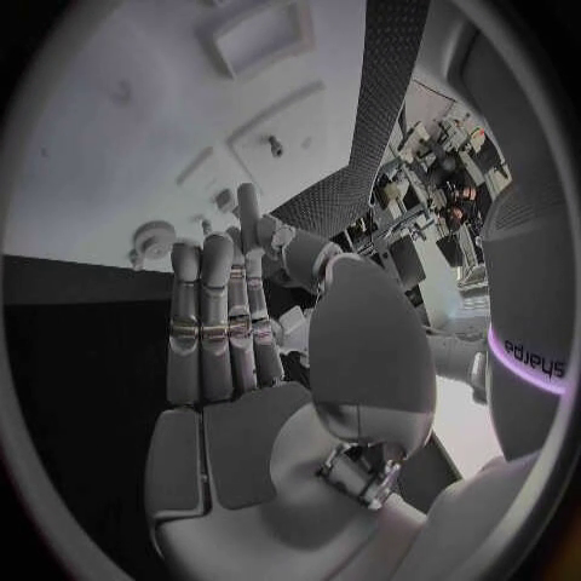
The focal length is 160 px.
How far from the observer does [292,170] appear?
21.6cm

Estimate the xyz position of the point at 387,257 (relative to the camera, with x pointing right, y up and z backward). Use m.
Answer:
(0.705, 0.176, -1.005)

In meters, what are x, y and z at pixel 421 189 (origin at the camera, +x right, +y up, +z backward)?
(2.259, 1.337, -1.979)

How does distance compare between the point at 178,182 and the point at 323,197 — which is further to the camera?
the point at 323,197

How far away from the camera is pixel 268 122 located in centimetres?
13.0

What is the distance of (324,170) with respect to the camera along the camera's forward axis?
25.0cm

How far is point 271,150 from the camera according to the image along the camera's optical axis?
0.148 m

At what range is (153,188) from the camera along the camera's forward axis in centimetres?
12.4

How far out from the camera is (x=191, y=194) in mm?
164

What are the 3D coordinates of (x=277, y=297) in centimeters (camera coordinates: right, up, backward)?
(-13.5, -9.6, -222.6)

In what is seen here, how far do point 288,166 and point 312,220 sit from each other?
0.236 m

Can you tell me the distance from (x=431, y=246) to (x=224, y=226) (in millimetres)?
3461

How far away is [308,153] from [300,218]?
7.29 inches

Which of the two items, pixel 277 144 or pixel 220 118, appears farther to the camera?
pixel 277 144

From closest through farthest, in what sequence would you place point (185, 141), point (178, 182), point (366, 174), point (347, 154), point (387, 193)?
point (185, 141) < point (178, 182) < point (347, 154) < point (366, 174) < point (387, 193)

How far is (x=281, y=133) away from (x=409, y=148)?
2599mm

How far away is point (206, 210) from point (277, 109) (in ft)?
0.462

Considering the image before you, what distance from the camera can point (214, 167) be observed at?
0.499 feet

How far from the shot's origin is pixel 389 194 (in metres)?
1.080

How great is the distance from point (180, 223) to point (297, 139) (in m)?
0.179

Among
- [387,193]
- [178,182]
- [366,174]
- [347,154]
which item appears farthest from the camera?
[387,193]

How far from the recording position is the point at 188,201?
170 millimetres

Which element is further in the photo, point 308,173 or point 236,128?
point 308,173
